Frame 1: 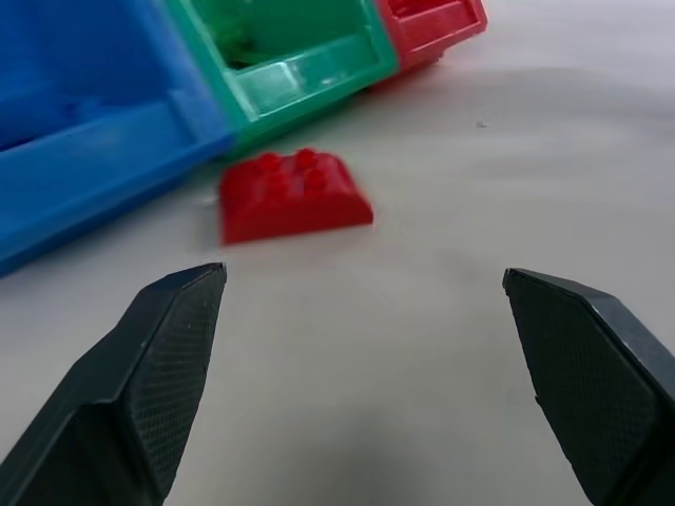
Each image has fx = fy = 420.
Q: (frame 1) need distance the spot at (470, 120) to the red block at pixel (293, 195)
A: 14.7cm
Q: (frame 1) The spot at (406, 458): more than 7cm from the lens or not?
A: yes
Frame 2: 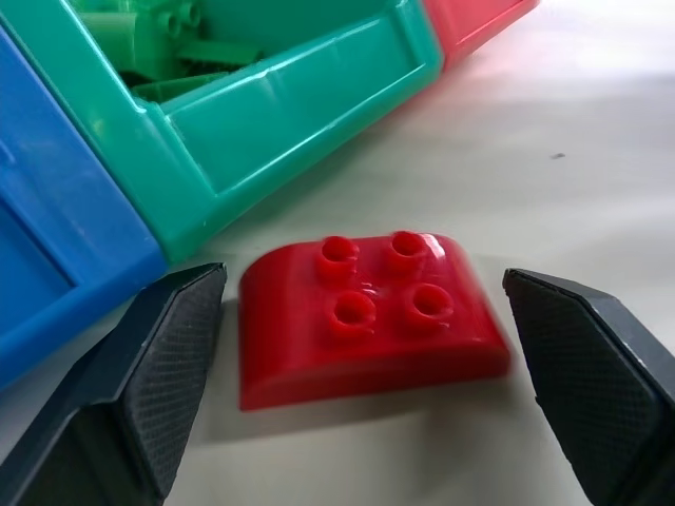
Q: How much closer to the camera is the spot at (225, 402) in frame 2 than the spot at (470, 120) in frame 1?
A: 16.5cm
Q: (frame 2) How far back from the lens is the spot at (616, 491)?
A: 6.4cm
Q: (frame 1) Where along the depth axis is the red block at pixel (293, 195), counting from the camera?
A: 16.7cm
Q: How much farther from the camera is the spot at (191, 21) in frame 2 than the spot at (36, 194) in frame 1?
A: 4.7cm
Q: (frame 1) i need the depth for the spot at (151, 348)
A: 6.3cm
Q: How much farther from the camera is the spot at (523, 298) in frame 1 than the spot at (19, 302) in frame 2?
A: 2.7cm
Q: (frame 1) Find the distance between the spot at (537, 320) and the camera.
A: 8.7cm
